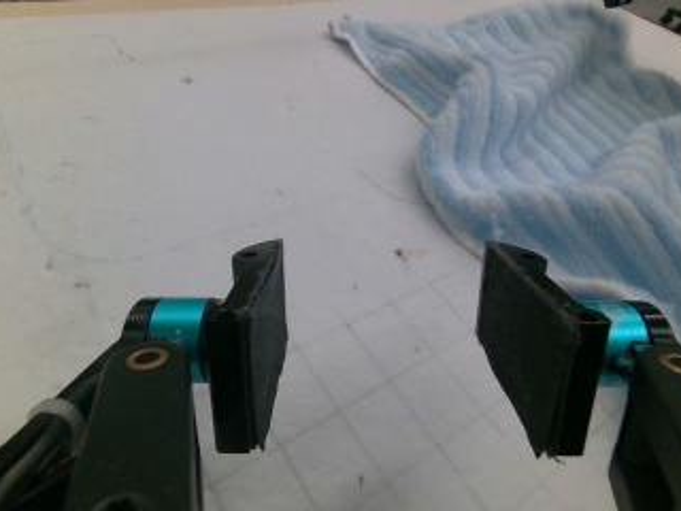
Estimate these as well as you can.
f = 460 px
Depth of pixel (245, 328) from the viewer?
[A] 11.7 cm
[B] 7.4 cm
B

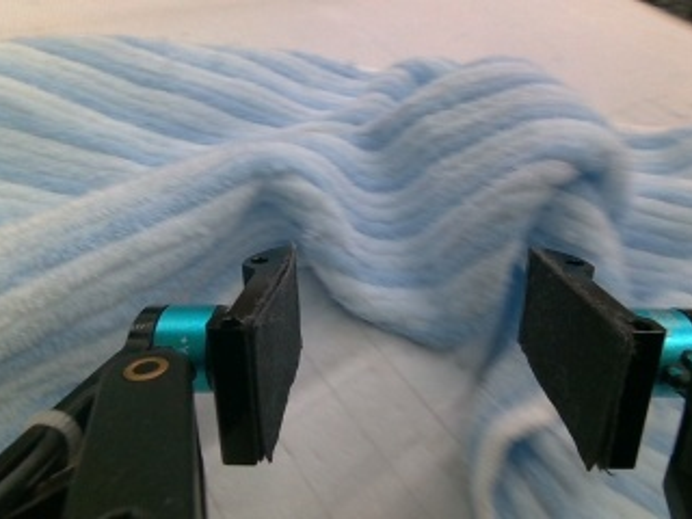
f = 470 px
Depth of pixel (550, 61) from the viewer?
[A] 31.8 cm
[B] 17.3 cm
A

